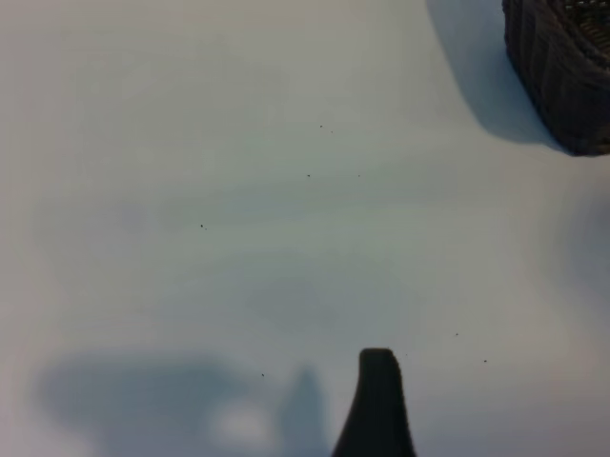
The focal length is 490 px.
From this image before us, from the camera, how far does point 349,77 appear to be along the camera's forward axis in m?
0.37

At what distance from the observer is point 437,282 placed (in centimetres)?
29.1

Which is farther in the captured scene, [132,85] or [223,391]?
[132,85]

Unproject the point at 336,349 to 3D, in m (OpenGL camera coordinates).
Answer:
(0.014, -0.073, -0.269)

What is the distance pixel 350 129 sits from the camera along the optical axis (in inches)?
13.56

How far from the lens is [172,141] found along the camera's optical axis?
0.33 metres

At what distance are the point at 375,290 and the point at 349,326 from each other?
0.03 meters

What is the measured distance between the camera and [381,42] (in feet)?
1.28

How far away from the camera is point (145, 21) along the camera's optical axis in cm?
38.9

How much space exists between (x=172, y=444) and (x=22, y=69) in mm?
286

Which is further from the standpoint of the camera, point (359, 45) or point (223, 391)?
point (359, 45)

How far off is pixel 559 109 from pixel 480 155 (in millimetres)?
60

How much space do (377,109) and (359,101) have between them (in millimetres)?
14

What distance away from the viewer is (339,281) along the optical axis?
28.8 centimetres

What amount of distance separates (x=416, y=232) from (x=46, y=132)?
25.4 cm

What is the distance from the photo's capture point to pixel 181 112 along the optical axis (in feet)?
1.13

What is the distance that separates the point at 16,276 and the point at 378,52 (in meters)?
0.29

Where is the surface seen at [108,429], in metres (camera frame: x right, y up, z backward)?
(-0.101, -0.106, -0.246)

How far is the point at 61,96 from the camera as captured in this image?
34.9 centimetres

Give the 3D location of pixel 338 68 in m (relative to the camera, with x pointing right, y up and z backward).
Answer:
(0.021, 0.112, -0.373)
